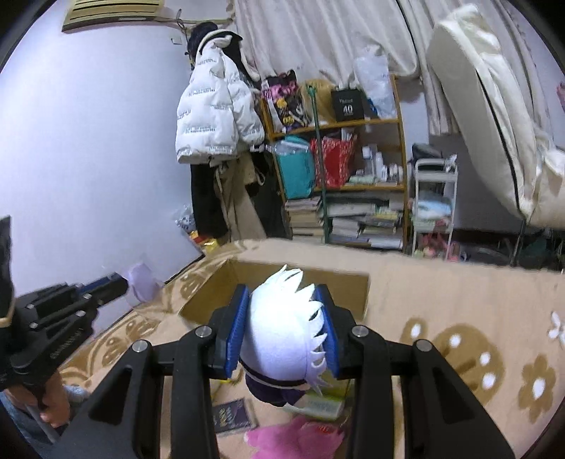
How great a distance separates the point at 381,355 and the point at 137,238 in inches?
53.12

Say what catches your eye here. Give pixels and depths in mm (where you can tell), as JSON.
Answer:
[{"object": "fuzzy white-haired plush doll", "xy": [283, 325], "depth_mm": 94}, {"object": "open brown cardboard box", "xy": [257, 274], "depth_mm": 364}, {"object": "pink plush toy", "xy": [297, 438]}]

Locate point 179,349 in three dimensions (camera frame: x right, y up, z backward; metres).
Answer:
(-0.036, -0.041, -0.064)

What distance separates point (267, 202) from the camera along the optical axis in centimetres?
133.3

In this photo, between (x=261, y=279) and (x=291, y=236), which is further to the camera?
(x=291, y=236)

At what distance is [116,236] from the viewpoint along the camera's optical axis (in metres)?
0.97

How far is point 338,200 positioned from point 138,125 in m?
1.28

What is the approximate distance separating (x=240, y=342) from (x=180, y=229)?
139.1 centimetres

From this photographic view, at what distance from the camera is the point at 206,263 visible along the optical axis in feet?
2.12

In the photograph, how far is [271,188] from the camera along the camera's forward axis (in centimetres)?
132.1

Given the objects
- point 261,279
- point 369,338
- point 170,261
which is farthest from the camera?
point 170,261

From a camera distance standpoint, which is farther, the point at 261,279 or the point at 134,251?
the point at 134,251

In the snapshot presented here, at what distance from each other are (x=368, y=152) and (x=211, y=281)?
990mm

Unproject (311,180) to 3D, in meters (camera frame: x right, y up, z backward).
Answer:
(0.156, 0.285, -1.110)

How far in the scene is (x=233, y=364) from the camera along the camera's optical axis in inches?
2.74

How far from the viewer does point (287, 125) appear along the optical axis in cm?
103.9

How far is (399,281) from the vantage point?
0.40 m

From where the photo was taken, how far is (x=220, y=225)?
4.091 feet
